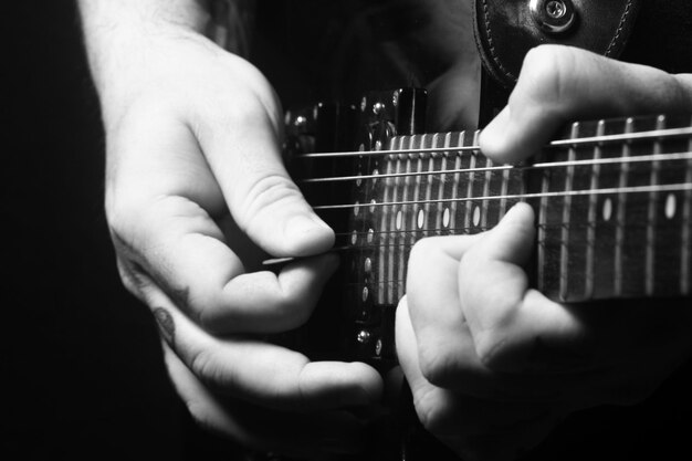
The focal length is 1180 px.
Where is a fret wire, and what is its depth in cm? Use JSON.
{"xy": [651, 217], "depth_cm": 34.9}
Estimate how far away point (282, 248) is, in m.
0.43
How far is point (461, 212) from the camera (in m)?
0.42
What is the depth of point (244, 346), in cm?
45.5
